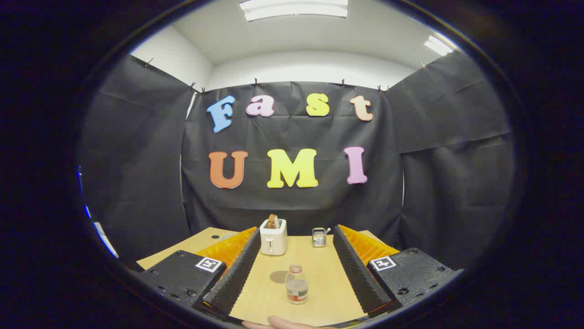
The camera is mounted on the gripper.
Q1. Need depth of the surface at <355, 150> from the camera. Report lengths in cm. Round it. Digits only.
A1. 102

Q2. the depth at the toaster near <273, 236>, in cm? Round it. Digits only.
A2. 60

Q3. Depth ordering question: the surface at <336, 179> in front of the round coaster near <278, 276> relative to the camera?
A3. No.

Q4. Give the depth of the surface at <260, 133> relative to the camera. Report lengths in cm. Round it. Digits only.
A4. 104

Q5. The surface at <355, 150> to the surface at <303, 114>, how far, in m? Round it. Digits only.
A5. 0.50

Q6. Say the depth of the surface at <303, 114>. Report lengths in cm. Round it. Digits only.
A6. 108

